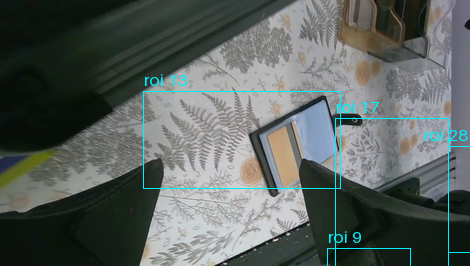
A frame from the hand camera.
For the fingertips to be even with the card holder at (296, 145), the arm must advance 5.5 inches.
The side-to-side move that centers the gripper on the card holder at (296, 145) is 3.7 inches to the right.
